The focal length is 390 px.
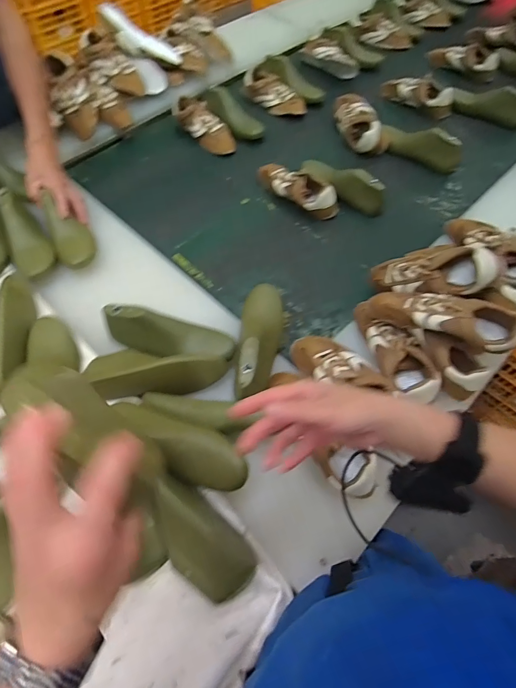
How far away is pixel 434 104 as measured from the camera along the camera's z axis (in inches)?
44.27

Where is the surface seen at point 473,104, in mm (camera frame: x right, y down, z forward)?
(649, -724, 1162)

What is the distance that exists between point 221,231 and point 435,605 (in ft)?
2.77

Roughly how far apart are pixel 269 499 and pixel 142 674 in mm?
253

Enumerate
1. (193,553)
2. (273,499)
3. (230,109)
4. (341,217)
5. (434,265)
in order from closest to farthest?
(193,553) < (273,499) < (434,265) < (341,217) < (230,109)

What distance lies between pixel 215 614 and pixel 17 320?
0.55 meters

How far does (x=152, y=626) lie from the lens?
0.49 m

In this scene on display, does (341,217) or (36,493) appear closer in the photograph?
(36,493)

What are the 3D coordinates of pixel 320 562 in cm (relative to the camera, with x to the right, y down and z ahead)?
(8.6, 29.9, 52.8)

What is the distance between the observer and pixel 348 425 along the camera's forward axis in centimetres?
32.3

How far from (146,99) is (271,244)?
0.61 meters

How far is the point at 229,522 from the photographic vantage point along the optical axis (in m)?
0.54

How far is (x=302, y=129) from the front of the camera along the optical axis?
1141mm

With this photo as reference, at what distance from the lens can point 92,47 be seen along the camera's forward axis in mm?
1047

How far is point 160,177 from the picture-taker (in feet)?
3.15

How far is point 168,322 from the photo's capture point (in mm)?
637

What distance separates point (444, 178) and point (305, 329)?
62.8 centimetres

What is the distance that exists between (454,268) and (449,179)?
19.42 inches

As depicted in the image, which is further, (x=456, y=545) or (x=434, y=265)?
(x=456, y=545)

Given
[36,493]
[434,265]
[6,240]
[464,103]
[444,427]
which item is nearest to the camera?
[36,493]

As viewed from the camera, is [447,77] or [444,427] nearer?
[444,427]

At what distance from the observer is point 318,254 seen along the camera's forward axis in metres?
0.86

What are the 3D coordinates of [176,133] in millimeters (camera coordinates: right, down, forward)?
(-227, -584, 1068)
